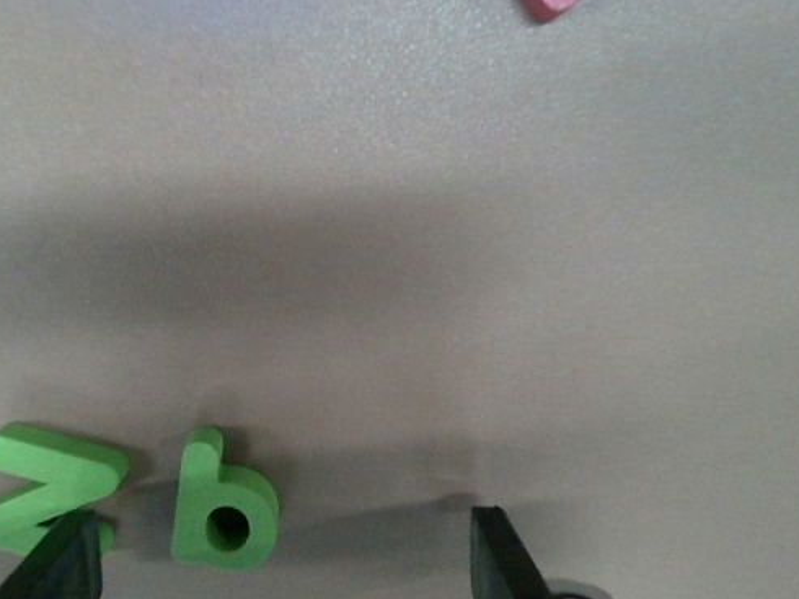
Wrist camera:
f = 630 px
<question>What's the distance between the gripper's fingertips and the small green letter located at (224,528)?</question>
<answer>My estimate: 18 mm.</answer>
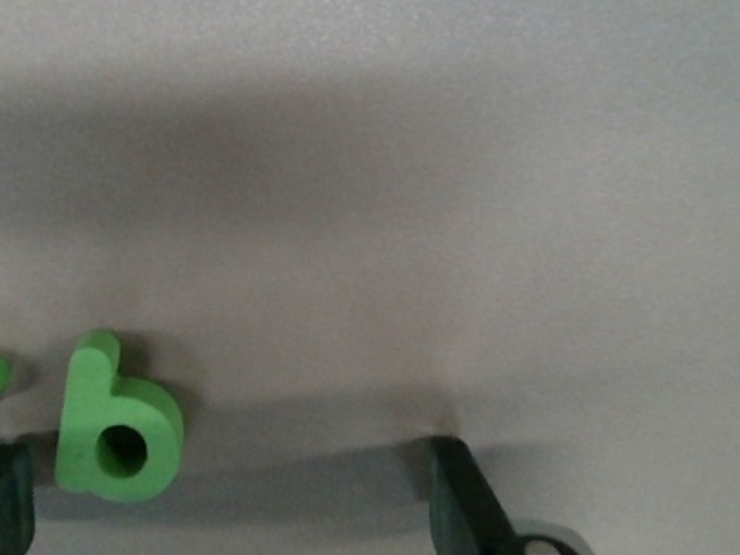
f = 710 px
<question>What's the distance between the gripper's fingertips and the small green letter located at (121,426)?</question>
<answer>My estimate: 31 mm.</answer>
